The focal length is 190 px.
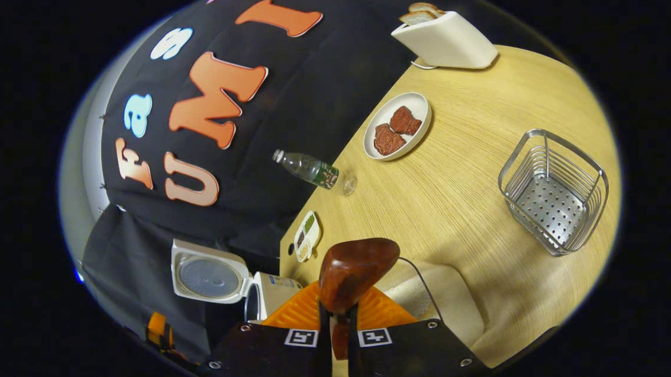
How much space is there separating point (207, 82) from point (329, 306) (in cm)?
73.5

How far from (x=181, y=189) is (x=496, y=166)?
1053mm

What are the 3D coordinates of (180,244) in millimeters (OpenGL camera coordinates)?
(-371, -148, -318)

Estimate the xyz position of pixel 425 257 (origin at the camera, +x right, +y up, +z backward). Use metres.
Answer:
(0.128, -0.110, -0.229)

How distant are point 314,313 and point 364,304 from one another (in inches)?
1.22

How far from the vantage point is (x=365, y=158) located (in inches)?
19.77

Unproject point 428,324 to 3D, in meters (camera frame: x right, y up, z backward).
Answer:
(0.045, -0.074, -0.060)

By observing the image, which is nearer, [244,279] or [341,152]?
[244,279]

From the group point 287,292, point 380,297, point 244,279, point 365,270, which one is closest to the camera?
point 365,270

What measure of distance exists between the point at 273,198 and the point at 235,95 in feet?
1.671

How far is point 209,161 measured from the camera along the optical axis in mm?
629

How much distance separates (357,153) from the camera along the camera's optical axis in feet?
1.807

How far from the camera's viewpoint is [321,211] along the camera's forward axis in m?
0.619

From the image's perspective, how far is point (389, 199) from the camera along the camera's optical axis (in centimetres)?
35.5

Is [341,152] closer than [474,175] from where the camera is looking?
No

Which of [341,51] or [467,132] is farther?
[341,51]

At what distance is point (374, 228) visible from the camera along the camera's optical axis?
0.353m

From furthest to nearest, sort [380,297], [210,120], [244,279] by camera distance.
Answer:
[210,120]
[244,279]
[380,297]

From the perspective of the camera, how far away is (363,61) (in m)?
0.483

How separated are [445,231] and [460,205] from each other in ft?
0.144

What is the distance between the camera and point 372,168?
453 millimetres

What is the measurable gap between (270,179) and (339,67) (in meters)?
0.544

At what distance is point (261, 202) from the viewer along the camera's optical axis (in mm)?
807
